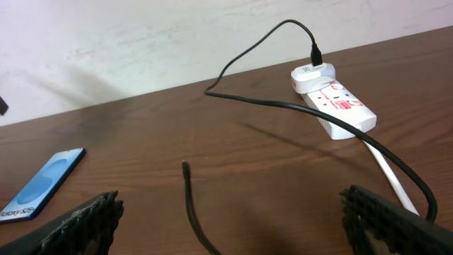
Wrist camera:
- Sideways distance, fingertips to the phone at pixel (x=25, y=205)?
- Left: 31.2 cm
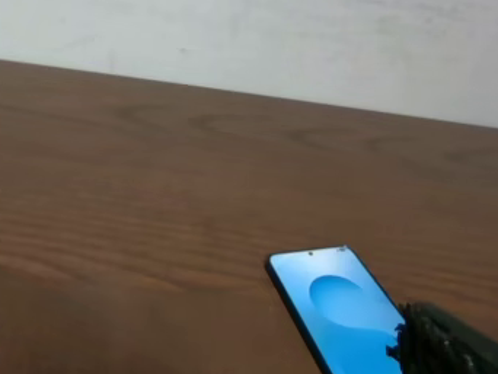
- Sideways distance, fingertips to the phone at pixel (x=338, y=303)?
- Right: 10.0 cm
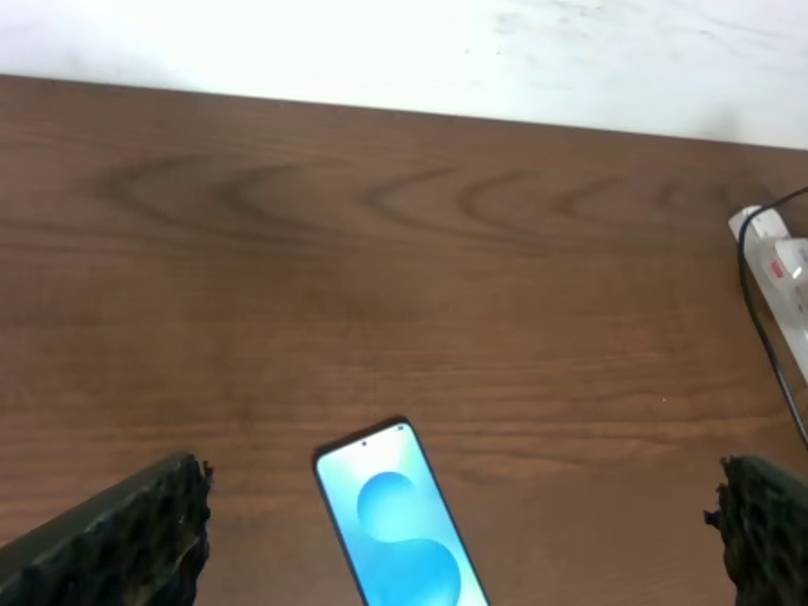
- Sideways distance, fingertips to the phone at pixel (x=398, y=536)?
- Left: 4.3 cm
